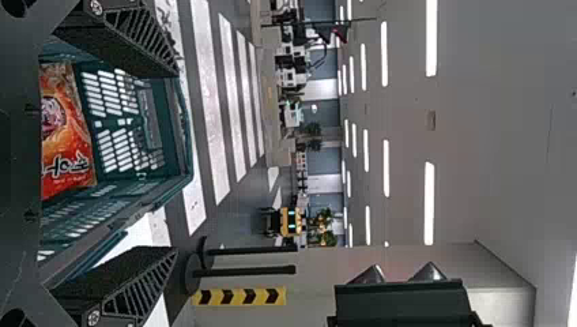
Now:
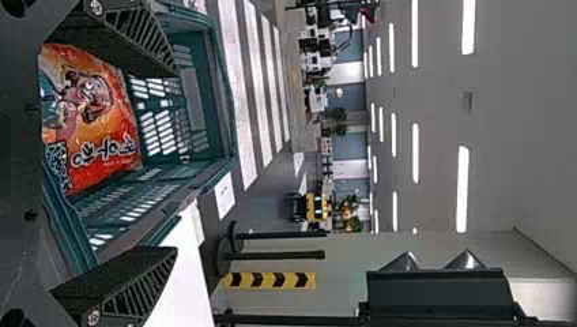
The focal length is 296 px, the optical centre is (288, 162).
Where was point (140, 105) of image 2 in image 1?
[97, 123]
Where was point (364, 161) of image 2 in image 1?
[338, 176]
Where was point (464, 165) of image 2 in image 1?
[430, 181]
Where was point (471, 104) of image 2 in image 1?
[435, 123]
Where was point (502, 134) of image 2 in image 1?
[463, 151]
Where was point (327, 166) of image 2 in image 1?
[302, 181]
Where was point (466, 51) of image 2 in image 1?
[429, 73]
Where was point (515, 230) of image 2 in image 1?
[476, 243]
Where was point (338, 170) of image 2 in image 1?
[312, 185]
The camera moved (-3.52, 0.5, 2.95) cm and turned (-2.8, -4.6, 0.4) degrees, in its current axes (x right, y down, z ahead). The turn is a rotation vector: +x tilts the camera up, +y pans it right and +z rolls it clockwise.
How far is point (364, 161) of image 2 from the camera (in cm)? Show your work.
In image 1: (338, 176)
Lens distortion: small
With the camera's turn undone = (338, 176) rotated by (2.8, 4.6, -0.4) degrees = (363, 161)
Shift in x = 363 − 364 = -1 px, too small to triangulate
Depth ≈ 1312.3 cm
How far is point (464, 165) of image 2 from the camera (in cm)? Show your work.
In image 1: (430, 181)
Lens distortion: small
With the camera's turn undone = (430, 181) rotated by (2.8, 4.6, -0.4) degrees = (460, 166)
Shift in x = 460 − 464 = -4 px, too small to triangulate
Depth ≈ 384.6 cm
